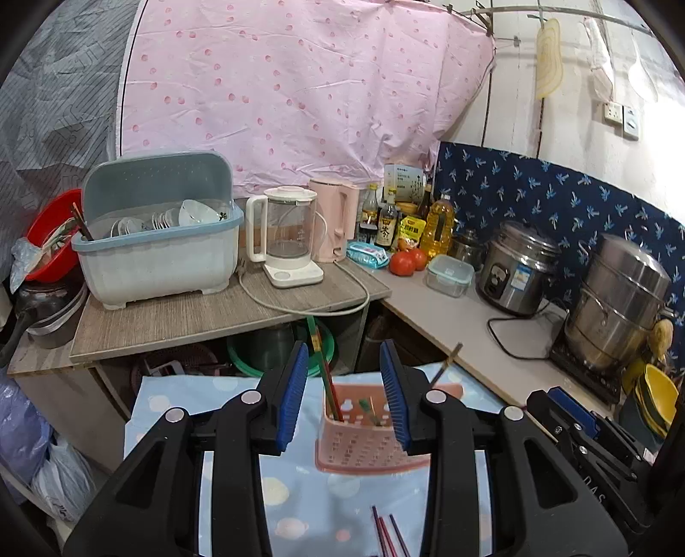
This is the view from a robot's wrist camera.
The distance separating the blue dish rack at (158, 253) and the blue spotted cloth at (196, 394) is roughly 27.8 centimeters.
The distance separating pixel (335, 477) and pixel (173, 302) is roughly 48.3 centimeters.
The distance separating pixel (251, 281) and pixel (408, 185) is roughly 83.1 centimeters.
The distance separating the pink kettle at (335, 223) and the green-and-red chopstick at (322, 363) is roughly 52.6 centimeters.
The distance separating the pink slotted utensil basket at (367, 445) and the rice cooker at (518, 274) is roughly 65.1 centimeters.
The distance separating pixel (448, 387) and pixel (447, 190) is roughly 106.4 centimeters.
